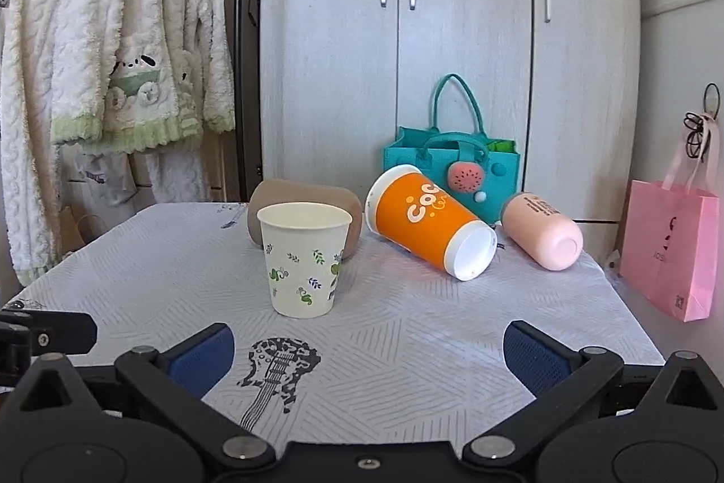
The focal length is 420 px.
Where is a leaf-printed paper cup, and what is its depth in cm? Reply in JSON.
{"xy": [304, 236], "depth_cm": 30.0}
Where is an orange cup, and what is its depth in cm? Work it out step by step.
Position in the image: (407, 208)
Opposite edges: (374, 183), (483, 270)
Apparent size = sqrt((483 - 374)**2 + (270 - 183)**2) = 139 px
Actual size ~ 15.1 cm
Distance from the camera = focal length * actual size / apparent size = 420 * 15.1 / 139 = 45.6 cm
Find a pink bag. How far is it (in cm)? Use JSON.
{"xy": [670, 246], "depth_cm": 75.2}
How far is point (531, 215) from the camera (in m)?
0.439
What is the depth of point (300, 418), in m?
0.229
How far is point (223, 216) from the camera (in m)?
0.547
